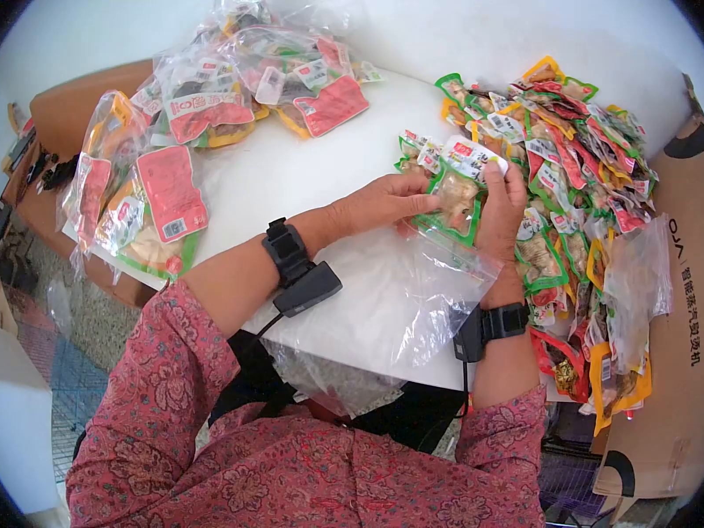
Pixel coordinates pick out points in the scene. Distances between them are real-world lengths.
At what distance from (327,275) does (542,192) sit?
35.9cm

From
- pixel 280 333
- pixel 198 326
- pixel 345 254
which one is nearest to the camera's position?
pixel 198 326

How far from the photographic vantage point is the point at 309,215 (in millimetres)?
274

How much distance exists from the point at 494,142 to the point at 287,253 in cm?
36.5

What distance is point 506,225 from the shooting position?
10.28 inches

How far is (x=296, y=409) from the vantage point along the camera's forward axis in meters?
0.436

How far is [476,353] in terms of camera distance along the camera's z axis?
271 mm

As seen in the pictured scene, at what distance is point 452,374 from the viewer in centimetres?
28.7

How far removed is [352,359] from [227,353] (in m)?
0.136

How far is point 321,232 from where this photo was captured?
275 mm

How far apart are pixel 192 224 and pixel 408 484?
40.2 cm

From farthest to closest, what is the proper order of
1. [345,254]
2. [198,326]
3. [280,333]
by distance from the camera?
[345,254]
[280,333]
[198,326]

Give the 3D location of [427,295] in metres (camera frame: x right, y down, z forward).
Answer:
(0.085, 0.036, 0.298)

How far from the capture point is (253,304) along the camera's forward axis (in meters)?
0.257

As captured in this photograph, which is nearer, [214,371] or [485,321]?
[214,371]

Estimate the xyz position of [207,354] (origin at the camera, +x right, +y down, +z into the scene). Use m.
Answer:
(-0.140, 0.087, 0.224)

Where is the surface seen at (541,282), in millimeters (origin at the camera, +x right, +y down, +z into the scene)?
(253, 25, 297)

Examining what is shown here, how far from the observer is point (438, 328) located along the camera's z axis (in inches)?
11.60

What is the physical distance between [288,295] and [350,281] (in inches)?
3.03

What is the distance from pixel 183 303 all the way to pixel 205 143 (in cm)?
25.2

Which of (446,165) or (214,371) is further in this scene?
(446,165)

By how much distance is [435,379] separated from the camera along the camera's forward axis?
28.6cm

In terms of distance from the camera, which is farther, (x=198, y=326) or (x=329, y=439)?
(x=329, y=439)
